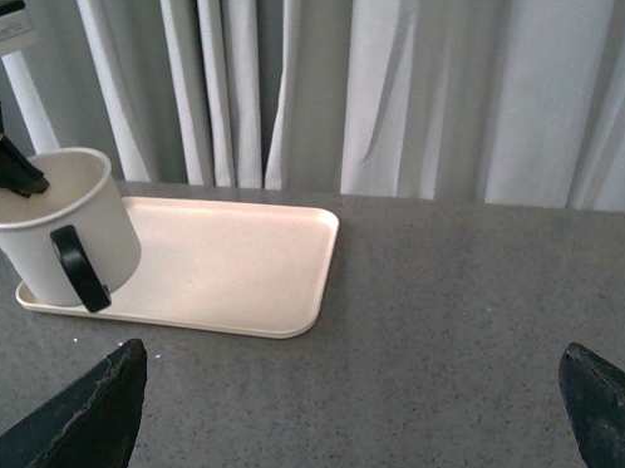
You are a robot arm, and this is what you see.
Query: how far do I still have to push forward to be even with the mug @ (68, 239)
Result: 8.6 in
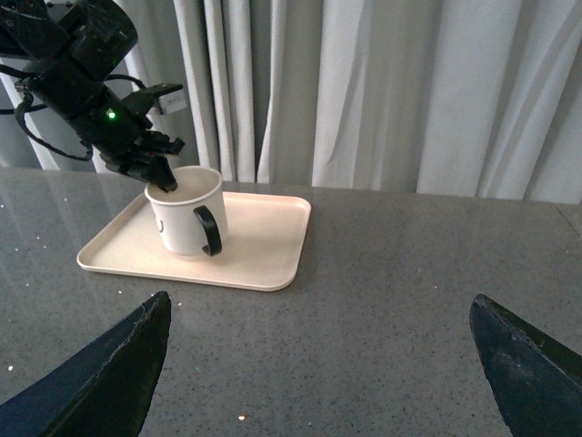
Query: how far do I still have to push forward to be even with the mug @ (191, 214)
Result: 11.7 in
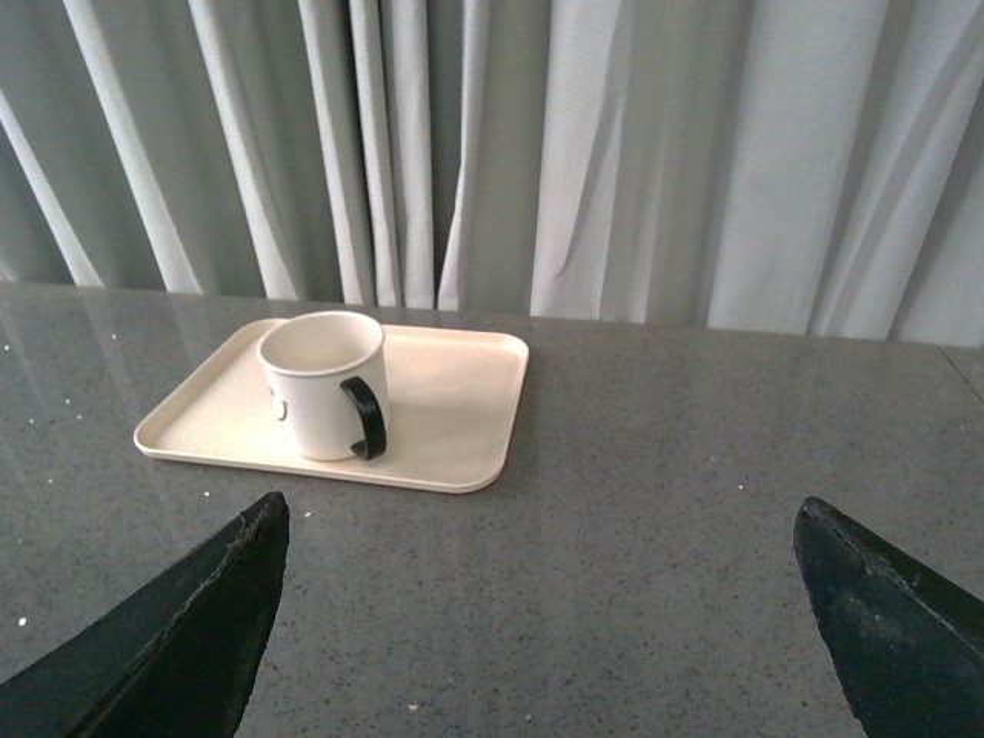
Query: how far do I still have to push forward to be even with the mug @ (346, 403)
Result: 11.6 in
